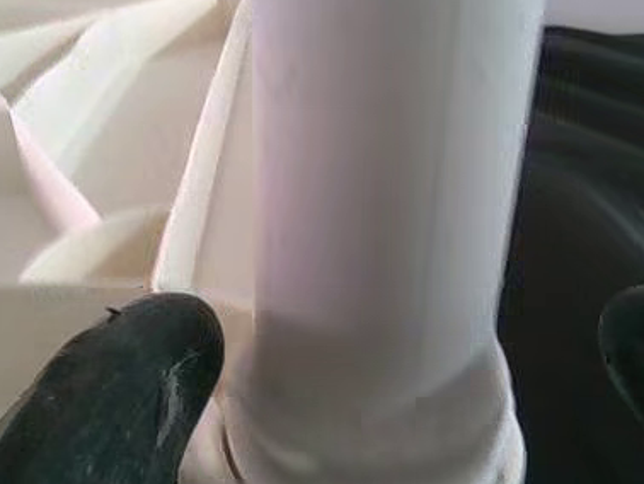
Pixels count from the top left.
<question>Distance from point (293, 94) to point (309, 195)? I need it in cm. Format: JSON</question>
<answer>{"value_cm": 1.2}</answer>
<question>Say the depth of point (324, 155). I need it in cm. Format: JSON</question>
<answer>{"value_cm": 8.0}</answer>
<question>Determine whether point (626, 380) is positioned at a distance of less than 5.6 cm from the camera. Format: JSON</question>
<answer>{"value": false}</answer>
<question>For this image, determine the depth of point (399, 275). I need it in cm. Format: JSON</question>
<answer>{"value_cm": 8.6}</answer>
<question>Distance, point (409, 268) to point (324, 155)? I need it in cm. Format: JSON</question>
<answer>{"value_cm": 1.8}</answer>
<question>I'd like to know the distance between point (399, 275) and point (270, 270). I need it in cm. Format: JSON</question>
<answer>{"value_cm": 1.8}</answer>
